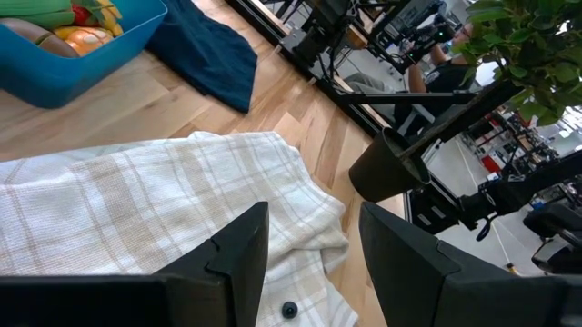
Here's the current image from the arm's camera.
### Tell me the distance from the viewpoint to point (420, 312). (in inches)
roughly 2.7 in

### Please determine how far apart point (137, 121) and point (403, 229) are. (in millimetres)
roughly 308 mm

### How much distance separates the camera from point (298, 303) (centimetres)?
roughly 29.7 cm

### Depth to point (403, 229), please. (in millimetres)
roughly 82 mm

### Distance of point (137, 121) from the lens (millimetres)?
roughly 311 mm

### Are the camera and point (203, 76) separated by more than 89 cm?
no

